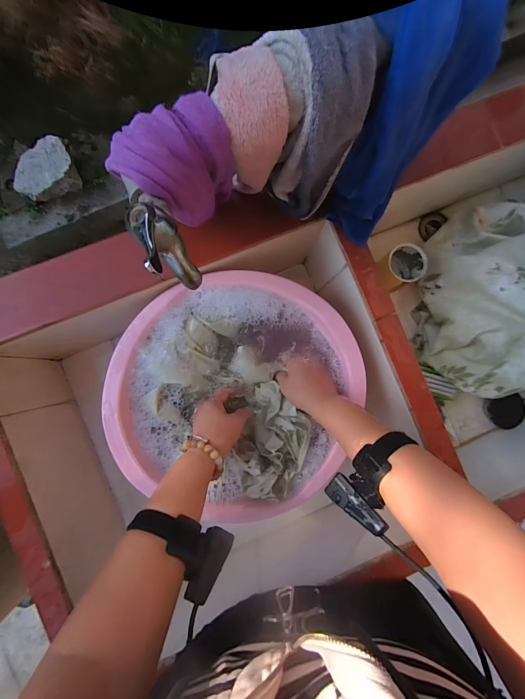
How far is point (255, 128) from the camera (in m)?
0.261
